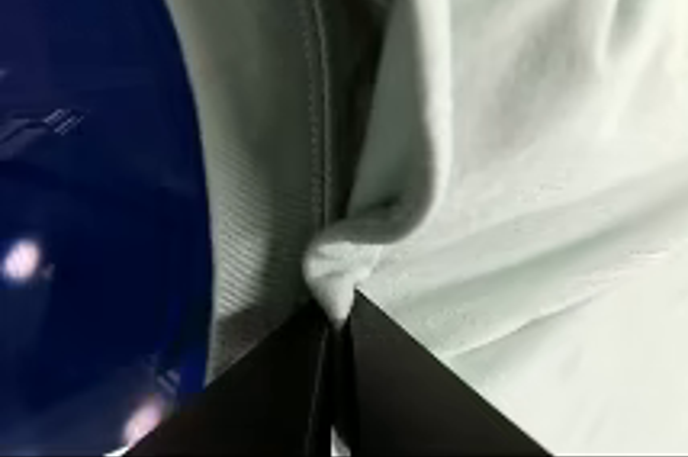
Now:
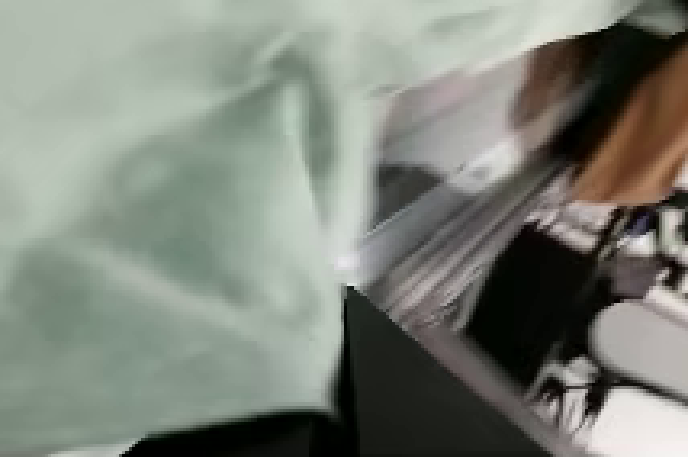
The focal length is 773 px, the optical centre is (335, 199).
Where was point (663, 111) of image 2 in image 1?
out of view
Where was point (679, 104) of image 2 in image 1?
out of view
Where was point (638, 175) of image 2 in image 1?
out of view
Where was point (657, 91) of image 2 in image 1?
out of view
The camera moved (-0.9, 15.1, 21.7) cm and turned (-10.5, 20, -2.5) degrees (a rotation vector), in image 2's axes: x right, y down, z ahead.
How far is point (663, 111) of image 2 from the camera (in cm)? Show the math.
Same point in image 1: out of view, so can't triangulate
Depth: about 74.1 cm
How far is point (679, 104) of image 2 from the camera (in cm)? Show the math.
Same point in image 1: out of view, so can't triangulate
Depth: about 73.7 cm
